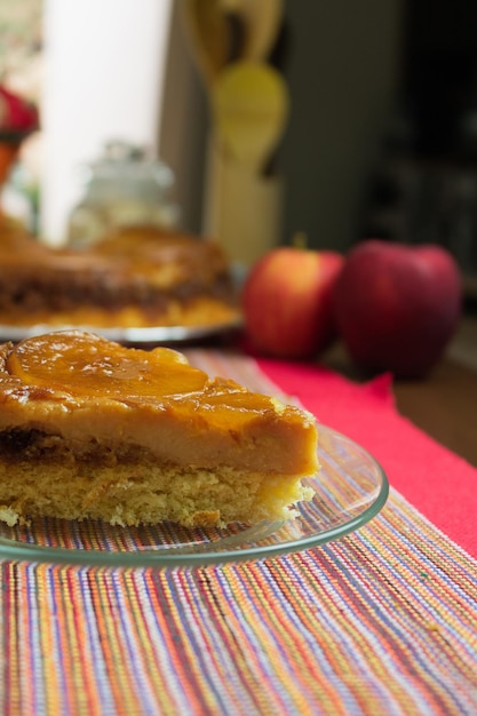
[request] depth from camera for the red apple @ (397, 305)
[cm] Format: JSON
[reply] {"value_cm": 82.2}
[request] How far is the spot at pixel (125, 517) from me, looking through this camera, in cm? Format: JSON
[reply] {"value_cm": 57.1}
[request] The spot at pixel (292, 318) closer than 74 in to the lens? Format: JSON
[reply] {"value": true}
